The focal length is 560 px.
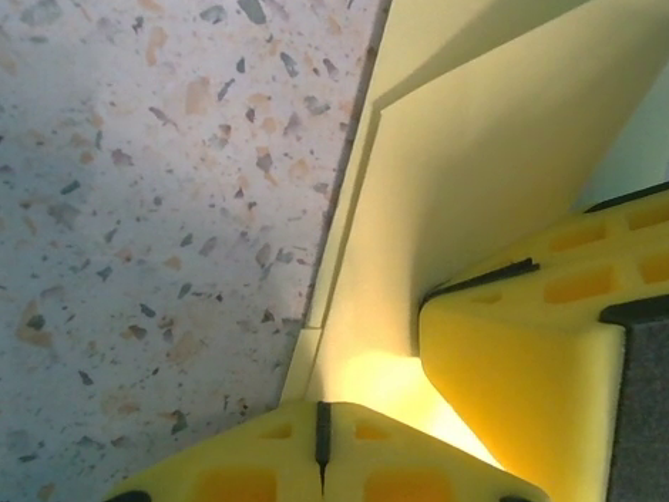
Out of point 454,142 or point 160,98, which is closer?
point 160,98

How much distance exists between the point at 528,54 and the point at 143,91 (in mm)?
74

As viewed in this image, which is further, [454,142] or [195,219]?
[454,142]

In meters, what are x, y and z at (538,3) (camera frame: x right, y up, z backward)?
(0.039, 0.048, -0.106)

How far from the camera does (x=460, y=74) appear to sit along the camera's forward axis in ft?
0.322

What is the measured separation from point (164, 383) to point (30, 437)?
0.018 m

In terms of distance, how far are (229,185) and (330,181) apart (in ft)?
0.057

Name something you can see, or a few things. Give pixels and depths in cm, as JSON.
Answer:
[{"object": "paper", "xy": [487, 161], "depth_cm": 10.5}]

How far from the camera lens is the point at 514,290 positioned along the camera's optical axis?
0.289ft

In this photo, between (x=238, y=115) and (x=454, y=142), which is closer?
(x=238, y=115)

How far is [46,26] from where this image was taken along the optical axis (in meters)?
0.063

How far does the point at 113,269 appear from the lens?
7.3 cm

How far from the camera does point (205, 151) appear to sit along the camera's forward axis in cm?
7.7

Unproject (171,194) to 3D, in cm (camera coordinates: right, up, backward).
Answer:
(-2.2, 0.8, -7.5)

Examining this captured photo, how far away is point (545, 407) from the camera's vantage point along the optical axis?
7.7 cm

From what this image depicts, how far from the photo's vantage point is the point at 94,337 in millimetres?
73

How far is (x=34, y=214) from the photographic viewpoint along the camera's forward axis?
0.218 ft
